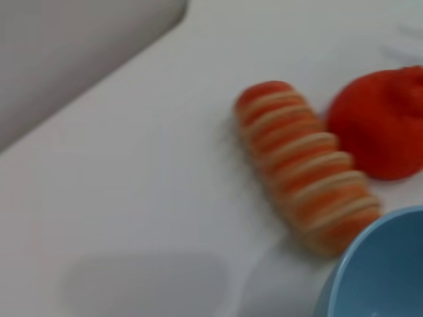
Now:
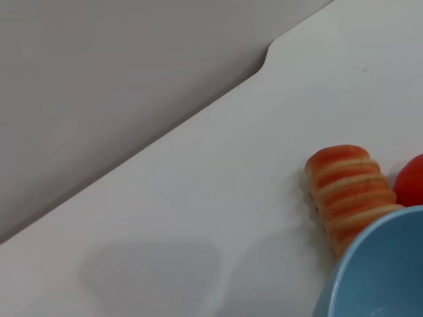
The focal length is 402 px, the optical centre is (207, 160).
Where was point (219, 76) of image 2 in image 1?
[142, 31]
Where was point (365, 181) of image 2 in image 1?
[293, 113]
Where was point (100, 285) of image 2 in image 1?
[16, 256]
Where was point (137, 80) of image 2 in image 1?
[40, 32]
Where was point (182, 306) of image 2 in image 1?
[109, 266]
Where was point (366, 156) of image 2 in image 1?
[294, 90]
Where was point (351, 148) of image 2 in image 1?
[278, 83]
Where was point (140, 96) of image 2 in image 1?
[49, 52]
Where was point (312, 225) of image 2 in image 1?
[246, 168]
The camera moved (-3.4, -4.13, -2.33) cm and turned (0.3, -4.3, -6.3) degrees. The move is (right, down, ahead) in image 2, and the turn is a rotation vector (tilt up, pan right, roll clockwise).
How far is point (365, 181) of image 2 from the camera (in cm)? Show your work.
In image 1: (293, 113)
Lens distortion: small
Corrected for the turn = (293, 113) rotated by (-0.3, 4.3, 6.3) degrees = (330, 126)
Parallax in y = 126 − 181 = -55 px
Pixels from centre = 126 − 160 = -34 px
Depth = (focal length × move down − pixels from centre × move ahead) / parallax = (402 × (-4.13) − (-34) × (-2.33)) / (-55) = (-1660.26 − 79.22) / (-55) = -1739.48 / (-55) = 31.6 cm
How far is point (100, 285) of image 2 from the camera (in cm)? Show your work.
In image 1: (16, 256)
Lens distortion: small
Corrected for the turn = (16, 256) rotated by (-0.3, 4.3, 6.3) degrees = (42, 236)
Parallax in x = 42 − 100 = -58 px
Pixels from centre = 42 − 207 = -165 px
Depth = (focal length × move right − pixels from centre × move ahead) / parallax = (402 × (-3.4) − (-165) × (-2.33)) / (-58) = (-1366.8 − 384.45) / (-58) = -1751.25 / (-58) = 30.2 cm
